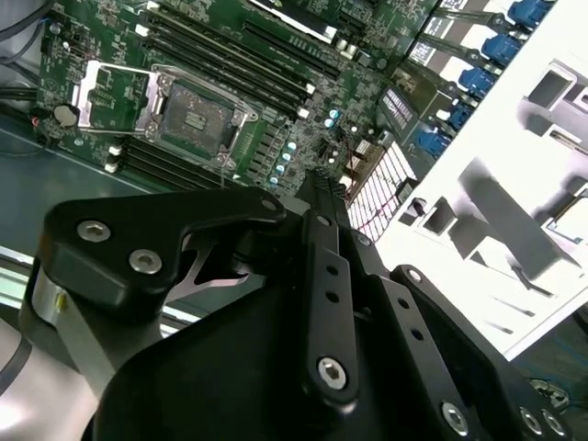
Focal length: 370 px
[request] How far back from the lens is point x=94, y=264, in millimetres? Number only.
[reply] 67
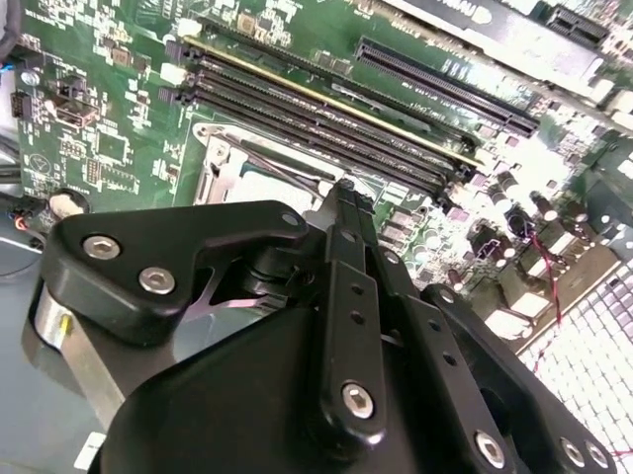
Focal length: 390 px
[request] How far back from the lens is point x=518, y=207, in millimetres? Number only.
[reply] 212
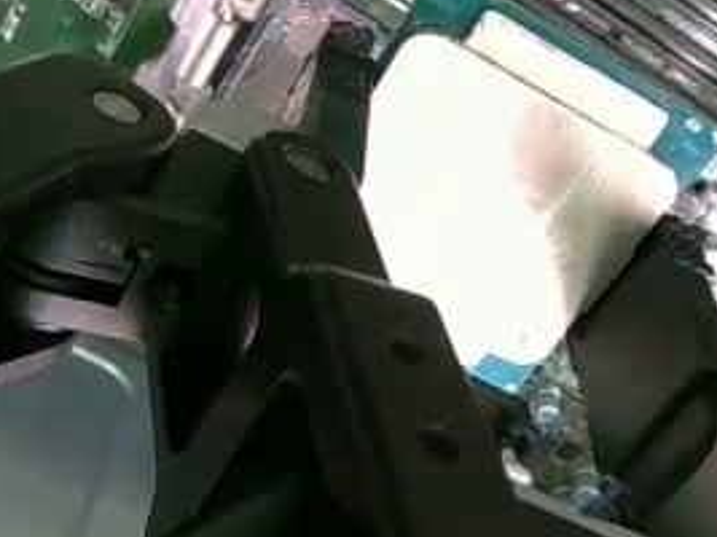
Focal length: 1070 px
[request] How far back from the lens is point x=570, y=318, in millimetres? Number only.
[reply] 154
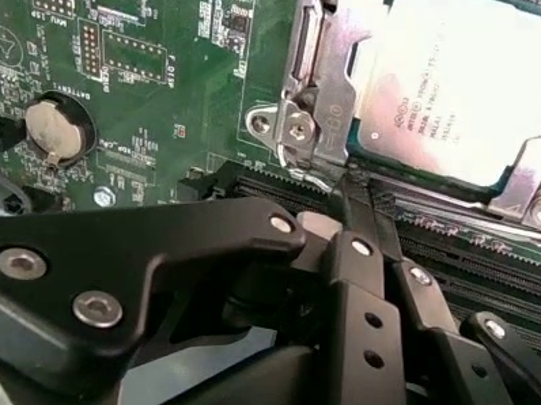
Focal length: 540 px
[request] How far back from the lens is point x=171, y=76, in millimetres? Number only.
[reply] 161
